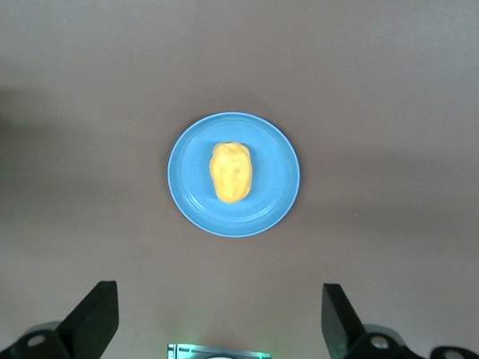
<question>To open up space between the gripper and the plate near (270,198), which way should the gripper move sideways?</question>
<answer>Left.</answer>
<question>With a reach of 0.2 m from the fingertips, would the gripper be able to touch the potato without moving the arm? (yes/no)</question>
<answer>No.</answer>
